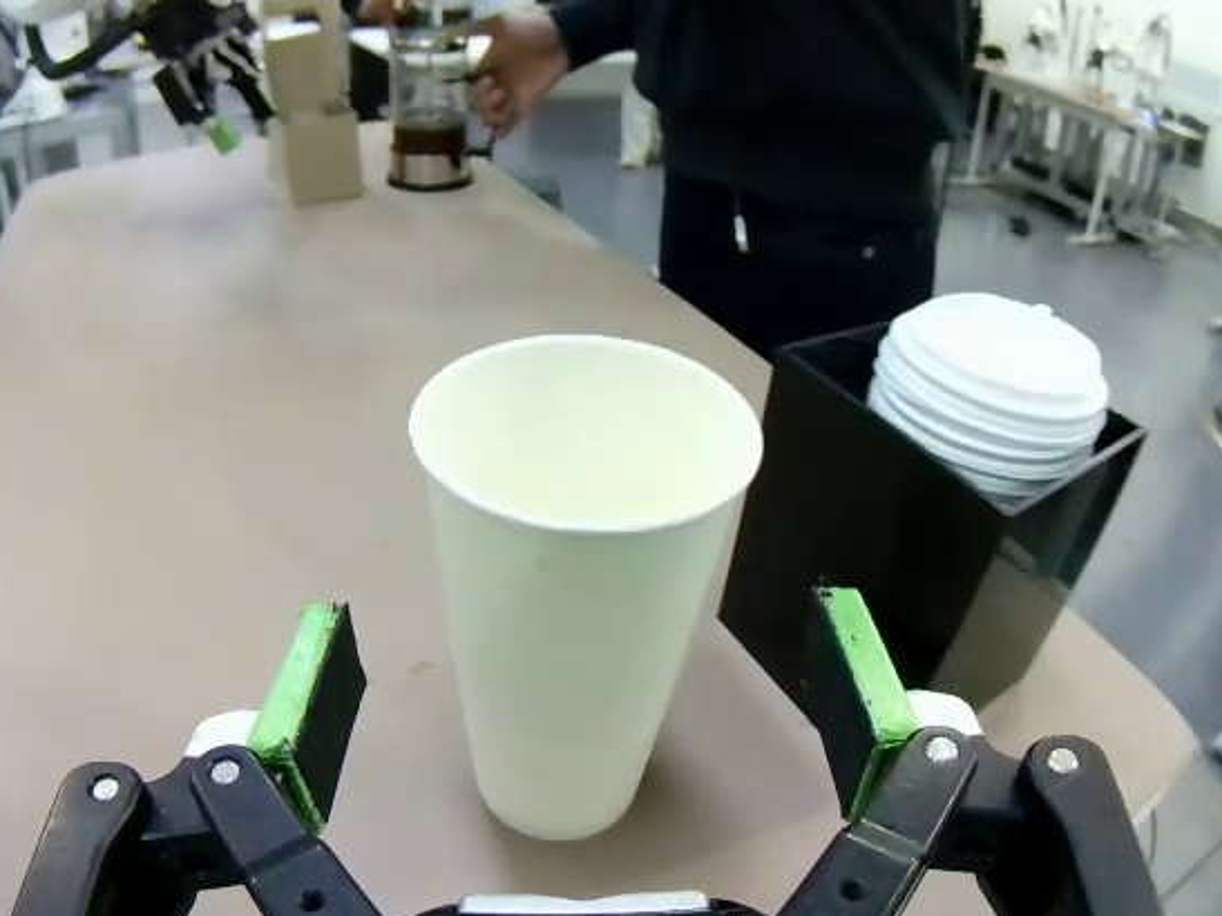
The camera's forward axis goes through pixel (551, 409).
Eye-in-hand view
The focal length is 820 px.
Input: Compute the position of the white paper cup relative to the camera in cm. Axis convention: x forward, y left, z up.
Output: (25.6, -1.3, -1.5)
